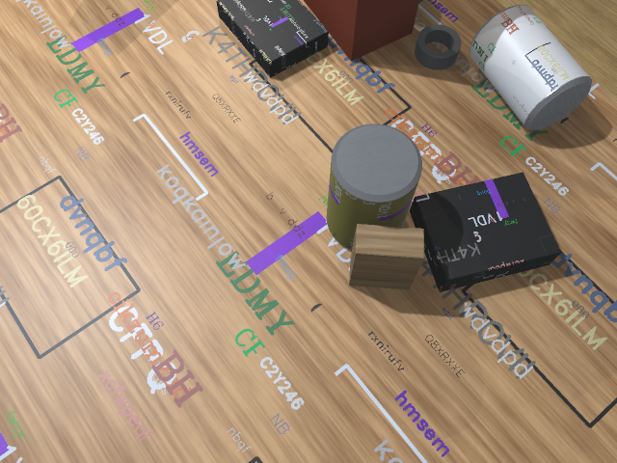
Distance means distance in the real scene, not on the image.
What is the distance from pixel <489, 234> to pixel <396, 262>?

10.4 centimetres

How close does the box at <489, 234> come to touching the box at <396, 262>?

1.7 centimetres

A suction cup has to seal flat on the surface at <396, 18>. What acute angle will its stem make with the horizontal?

0 degrees

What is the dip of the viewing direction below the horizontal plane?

65 degrees

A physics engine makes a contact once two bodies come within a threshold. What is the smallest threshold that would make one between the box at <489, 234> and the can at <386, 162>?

0.8 centimetres

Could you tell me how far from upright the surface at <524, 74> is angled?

42 degrees

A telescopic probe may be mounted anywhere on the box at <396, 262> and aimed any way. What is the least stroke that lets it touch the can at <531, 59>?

18.4 centimetres

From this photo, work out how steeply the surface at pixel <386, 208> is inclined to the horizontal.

90 degrees

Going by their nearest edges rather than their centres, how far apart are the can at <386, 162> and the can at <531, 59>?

14.9 centimetres

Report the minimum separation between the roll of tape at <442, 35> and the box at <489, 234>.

15.8 centimetres

